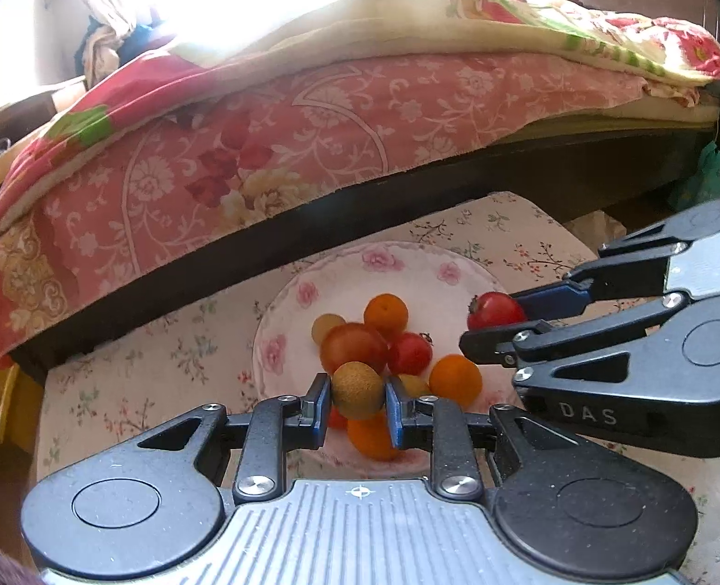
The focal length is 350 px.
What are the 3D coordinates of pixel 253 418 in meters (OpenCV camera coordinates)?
(-0.031, 0.036, 0.092)

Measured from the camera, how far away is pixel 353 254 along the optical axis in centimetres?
28.4

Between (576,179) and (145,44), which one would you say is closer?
(576,179)

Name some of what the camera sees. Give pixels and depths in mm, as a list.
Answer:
- pink flowered bedspread (269, 144): 272 mm
- floral tablecloth (107, 384): 253 mm
- white bowl (287, 333): 250 mm
- small tan round fruit (357, 390): 140 mm
- red tomato (493, 310): 161 mm

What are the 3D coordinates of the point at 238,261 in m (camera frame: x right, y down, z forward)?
(-0.115, -0.030, 0.312)

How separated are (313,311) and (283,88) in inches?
7.72

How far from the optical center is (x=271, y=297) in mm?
304

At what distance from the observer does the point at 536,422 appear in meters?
0.09

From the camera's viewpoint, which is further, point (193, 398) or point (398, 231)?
point (398, 231)

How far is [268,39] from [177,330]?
275 millimetres

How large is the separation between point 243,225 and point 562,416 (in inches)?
11.00

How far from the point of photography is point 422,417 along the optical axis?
0.11 m

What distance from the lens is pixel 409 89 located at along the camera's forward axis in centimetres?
28.8

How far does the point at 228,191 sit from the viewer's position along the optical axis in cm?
27.4

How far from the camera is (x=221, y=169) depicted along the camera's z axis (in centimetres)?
26.5

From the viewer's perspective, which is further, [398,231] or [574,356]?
[398,231]

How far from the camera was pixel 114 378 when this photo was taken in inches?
10.16

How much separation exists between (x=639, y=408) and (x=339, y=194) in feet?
0.96
